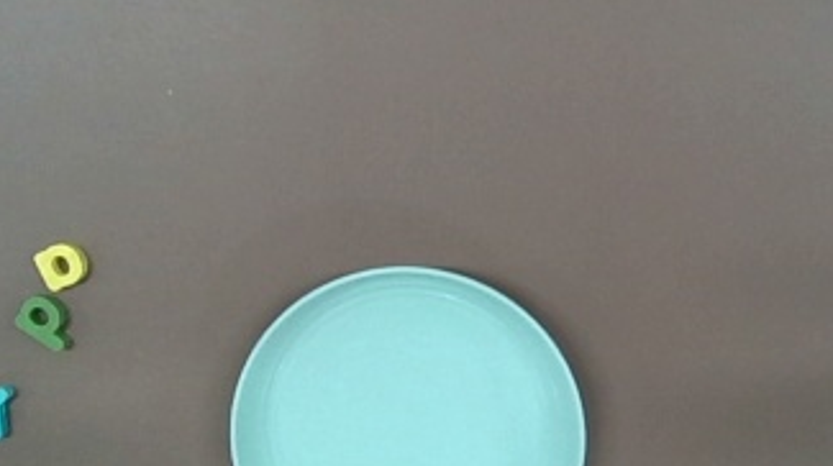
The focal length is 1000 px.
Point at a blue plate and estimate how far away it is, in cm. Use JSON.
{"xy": [406, 405], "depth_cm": 57.0}
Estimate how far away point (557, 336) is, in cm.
56.4
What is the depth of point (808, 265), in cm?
55.1
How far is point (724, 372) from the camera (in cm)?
56.3
